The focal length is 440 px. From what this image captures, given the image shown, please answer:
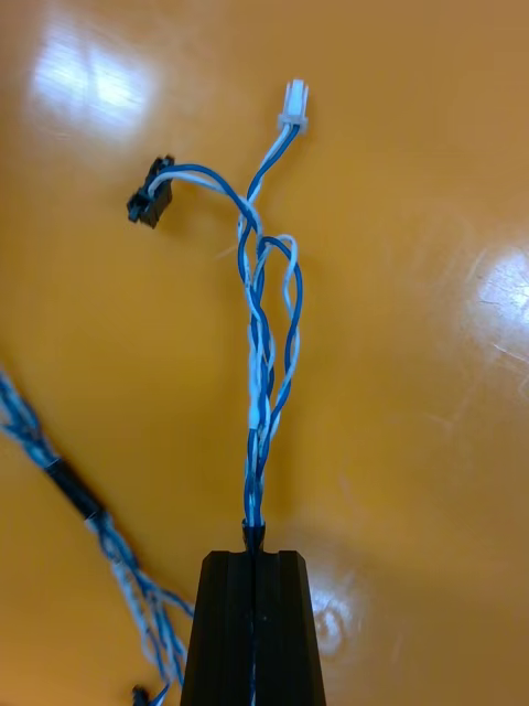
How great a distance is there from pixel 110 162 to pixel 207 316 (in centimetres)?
3.9

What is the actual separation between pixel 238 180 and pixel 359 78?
0.032 meters

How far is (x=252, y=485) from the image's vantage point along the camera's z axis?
0.110 meters

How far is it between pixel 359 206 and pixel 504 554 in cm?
9.9

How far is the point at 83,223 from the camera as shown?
9.8 cm

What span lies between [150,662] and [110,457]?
0.230 feet

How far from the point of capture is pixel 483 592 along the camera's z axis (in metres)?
0.119

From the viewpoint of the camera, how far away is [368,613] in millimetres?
123

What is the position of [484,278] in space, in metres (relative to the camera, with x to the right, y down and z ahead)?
(0.051, -0.017, 0.097)

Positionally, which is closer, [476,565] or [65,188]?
[65,188]

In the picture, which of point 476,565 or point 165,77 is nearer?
point 165,77

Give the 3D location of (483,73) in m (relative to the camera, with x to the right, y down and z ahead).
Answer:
(0.046, -0.056, 0.087)

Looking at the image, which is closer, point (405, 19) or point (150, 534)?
point (405, 19)

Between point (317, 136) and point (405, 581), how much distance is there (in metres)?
0.116

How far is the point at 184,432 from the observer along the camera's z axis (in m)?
0.110

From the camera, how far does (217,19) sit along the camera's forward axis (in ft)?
0.284

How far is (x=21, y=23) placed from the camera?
88 millimetres

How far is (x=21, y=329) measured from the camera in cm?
10.5

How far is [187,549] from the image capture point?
0.120 meters

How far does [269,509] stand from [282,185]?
0.263 ft

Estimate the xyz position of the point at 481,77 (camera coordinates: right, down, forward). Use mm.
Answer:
(46, -56, 87)
